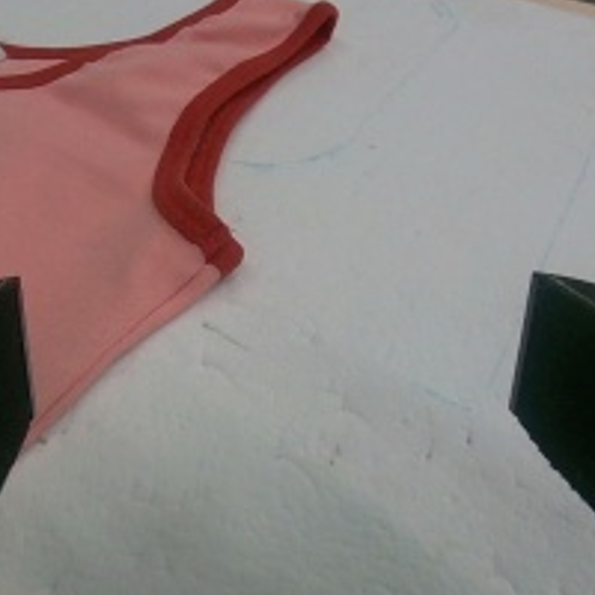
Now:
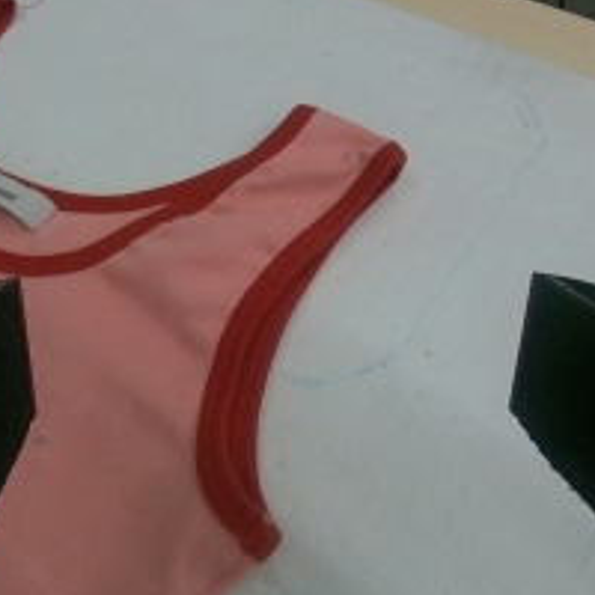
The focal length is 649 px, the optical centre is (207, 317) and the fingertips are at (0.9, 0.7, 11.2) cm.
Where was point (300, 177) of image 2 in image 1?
[242, 28]
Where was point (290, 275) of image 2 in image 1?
[237, 88]
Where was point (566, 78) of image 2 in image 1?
out of view
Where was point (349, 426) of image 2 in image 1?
[302, 191]
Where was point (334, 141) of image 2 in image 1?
[271, 7]
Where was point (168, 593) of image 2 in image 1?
[128, 293]
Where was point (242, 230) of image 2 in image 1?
[189, 59]
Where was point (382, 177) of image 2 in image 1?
[316, 25]
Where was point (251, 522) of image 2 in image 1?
[211, 229]
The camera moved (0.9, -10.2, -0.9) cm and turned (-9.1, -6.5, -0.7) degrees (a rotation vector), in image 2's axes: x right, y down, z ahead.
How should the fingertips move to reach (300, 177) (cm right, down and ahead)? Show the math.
In image 1: (242, 28)
Lens distortion: small
With the camera's turn undone = (242, 28) rotated by (9.1, 6.5, 0.7) degrees = (328, -110)
Shift in y = -110 - 177 = -287 px
Pixels from centre = -110 - 317 = -427 px
Depth = (focal length * move down - pixels from centre * move ahead) / shift = (649 * (-10.2) - (-427) * (-0.9)) / (-287) = (-6619.8 - 384.3) / (-287) = -7004.1 / (-287) = 24.4 cm
Right of the camera = (x - centre x) * depth / focal length = (300 - 207) * 24.4 / 649 = 3.5 cm
Down from the camera = (y - centre y) * depth / focal length = (177 - 317) * 24.4 / 649 = -5.3 cm
From the fingertips = (right, down, depth) - fingertips = (3.5, -5.3, 24.4) - (0.9, 0.7, 11.2) = (2.6, -6.0, 13.2) cm
Is that point where the fingertips would close? no
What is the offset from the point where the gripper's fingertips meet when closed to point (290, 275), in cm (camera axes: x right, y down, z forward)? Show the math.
In image 1: (237, 88)
Lens distortion: small
With the camera's turn undone = (237, 88) rotated by (9.1, 6.5, 0.7) degrees = (320, -39)
Shift in y = -39 - 275 = -314 px
Pixels from centre = -39 - 317 = -356 px
Depth = (focal length * move down - pixels from centre * move ahead) / shift = (649 * (-10.2) - (-356) * (-0.9)) / (-314) = (-6619.8 - 320.4) / (-314) = -6940.2 / (-314) = 22.1 cm
Right of the camera = (x - centre x) * depth / focal length = (290 - 207) * 22.1 / 649 = 2.8 cm
Down from the camera = (y - centre y) * depth / focal length = (275 - 317) * 22.1 / 649 = -1.4 cm
From the fingertips = (right, down, depth) - fingertips = (2.8, -1.4, 22.1) - (0.9, 0.7, 11.2) = (1.9, -2.1, 10.9) cm
Is that point where the fingertips would close? no
